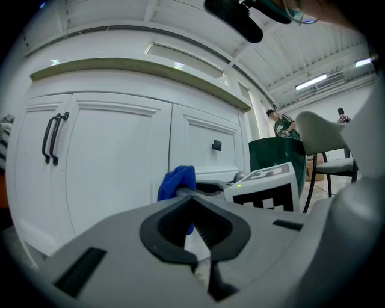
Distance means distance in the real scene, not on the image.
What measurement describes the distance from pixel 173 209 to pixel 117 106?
0.789 feet

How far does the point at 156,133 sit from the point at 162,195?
0.135m

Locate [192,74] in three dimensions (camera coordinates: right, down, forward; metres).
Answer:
(0.006, -0.237, 0.230)

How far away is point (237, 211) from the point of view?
0.210 ft

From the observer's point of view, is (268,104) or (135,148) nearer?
(135,148)

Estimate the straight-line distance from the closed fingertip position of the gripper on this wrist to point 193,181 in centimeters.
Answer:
5.9

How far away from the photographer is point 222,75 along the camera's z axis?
160.3cm

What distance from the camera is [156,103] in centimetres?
20.9

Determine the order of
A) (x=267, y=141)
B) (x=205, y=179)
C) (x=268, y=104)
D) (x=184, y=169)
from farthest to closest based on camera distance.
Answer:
1. (x=268, y=104)
2. (x=267, y=141)
3. (x=205, y=179)
4. (x=184, y=169)

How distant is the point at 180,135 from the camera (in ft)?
0.743

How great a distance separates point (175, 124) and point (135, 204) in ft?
0.686

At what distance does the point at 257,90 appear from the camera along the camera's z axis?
2.085m

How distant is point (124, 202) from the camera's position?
15.1 centimetres

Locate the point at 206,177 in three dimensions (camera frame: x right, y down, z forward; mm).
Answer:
(43, 71, 242)

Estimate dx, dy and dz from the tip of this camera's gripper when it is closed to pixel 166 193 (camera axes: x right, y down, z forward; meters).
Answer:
(-0.050, 0.020, 0.040)

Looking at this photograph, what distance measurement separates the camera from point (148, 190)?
177mm

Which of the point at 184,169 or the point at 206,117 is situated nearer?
the point at 184,169

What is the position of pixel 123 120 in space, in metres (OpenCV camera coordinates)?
(-0.153, -0.071, 0.173)

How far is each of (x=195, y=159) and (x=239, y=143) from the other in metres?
0.213

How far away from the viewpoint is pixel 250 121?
1.735 m

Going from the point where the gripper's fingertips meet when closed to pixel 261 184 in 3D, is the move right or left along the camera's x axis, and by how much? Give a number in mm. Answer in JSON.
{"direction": "right", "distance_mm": 51}

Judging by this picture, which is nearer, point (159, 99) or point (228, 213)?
point (228, 213)

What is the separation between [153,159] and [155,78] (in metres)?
0.237

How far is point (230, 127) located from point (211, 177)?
7.83 inches

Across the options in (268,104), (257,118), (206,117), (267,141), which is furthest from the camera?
(268,104)

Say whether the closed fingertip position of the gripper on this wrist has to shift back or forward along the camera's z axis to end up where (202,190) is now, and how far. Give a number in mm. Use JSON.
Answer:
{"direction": "forward", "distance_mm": 74}

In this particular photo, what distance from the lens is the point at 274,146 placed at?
1.885 ft
